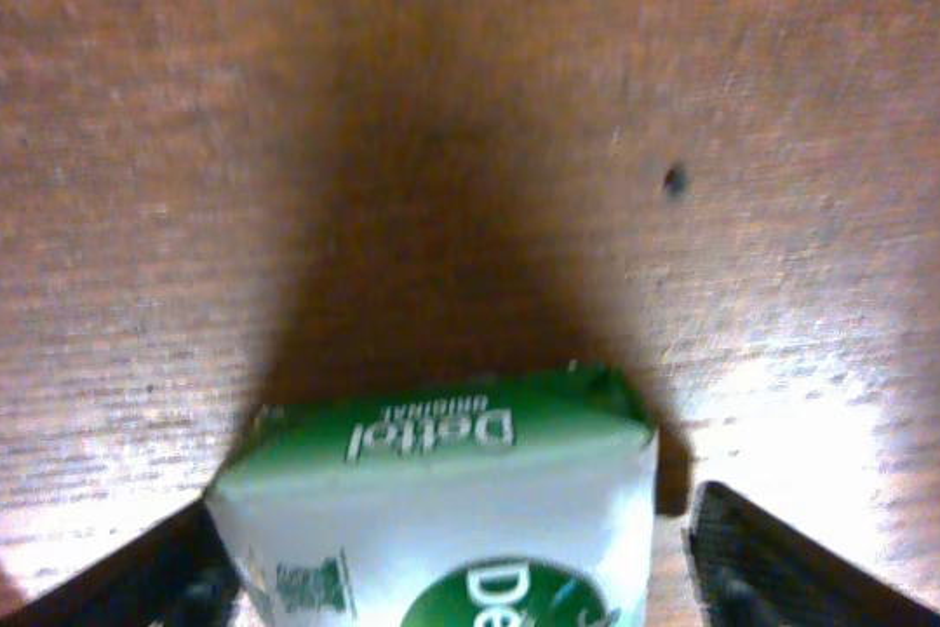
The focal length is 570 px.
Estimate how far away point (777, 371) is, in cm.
9.2
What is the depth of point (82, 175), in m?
0.08
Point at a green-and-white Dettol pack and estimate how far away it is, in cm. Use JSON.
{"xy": [434, 507], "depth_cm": 6.4}
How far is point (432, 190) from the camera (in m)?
0.08
